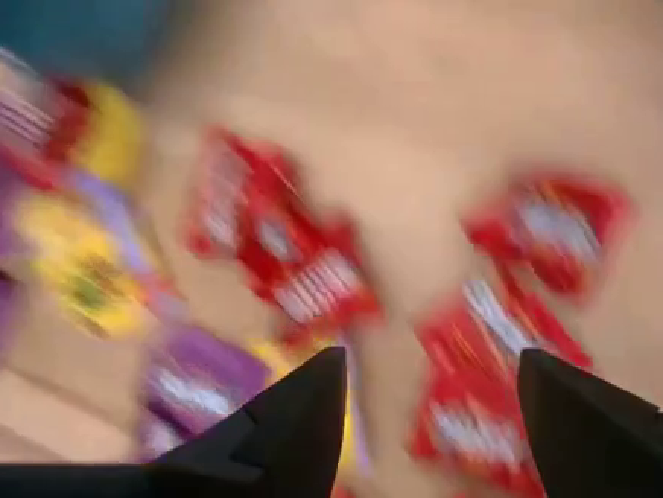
Prompt: Which side of the purple packet @ (206, 375), right or left, should a spoon go if it must sit between the purple packet @ (206, 375) and the red candy packet @ (469, 428) in the picture?
Response: right

Prompt: Which way, left or right, should the view swing so the shot moves off the red candy packet @ (469, 428) and onto the purple packet @ (206, 375)?
Response: left

